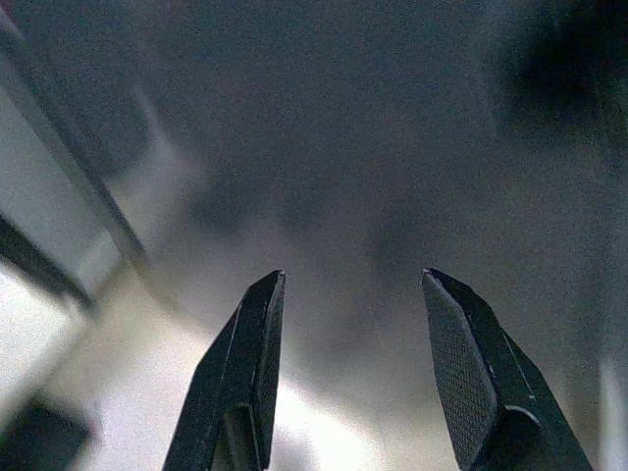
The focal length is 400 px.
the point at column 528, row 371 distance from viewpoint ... 2.8 inches
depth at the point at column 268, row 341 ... 3.2 inches
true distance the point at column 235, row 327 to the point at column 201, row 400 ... 0.7 inches
